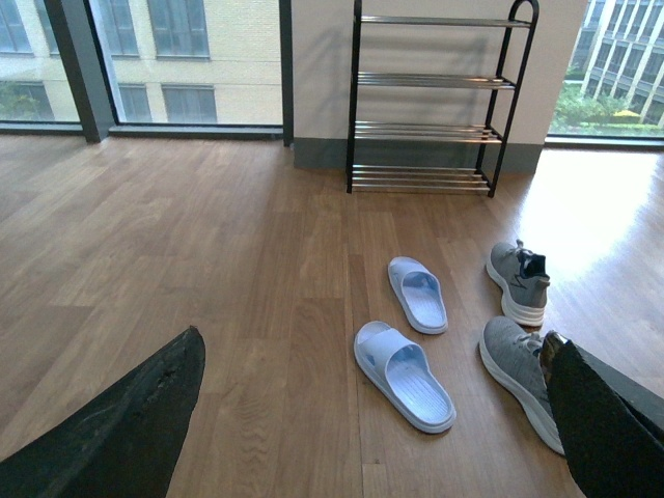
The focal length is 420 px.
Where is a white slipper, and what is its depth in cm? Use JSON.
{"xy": [392, 362], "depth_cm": 73.9}
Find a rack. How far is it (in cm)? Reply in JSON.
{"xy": [363, 176], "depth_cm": 150.8}
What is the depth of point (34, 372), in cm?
73.2
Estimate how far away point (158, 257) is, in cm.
105.7
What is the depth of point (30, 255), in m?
1.06
